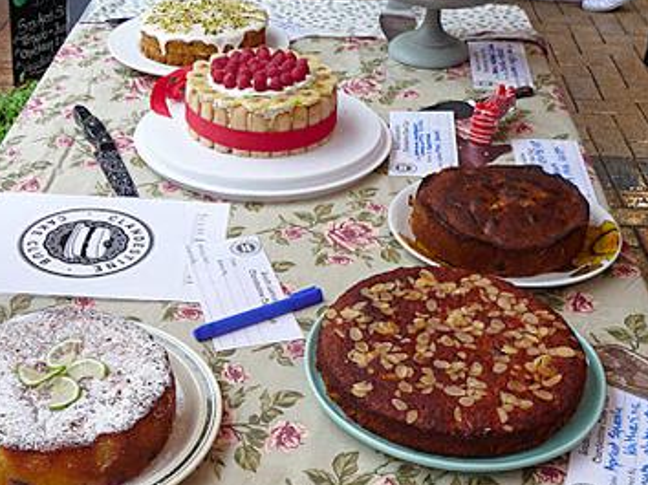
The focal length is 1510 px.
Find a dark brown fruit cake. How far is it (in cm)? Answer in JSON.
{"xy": [451, 363], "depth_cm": 133.3}
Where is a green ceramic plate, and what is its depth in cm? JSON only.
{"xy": [471, 463], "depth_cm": 128.4}
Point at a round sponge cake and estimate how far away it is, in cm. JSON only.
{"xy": [50, 420], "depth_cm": 123.2}
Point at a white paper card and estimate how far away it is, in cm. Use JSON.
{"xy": [79, 247], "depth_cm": 157.7}
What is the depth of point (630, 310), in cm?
150.1
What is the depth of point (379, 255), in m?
1.586
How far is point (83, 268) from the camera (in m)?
1.546
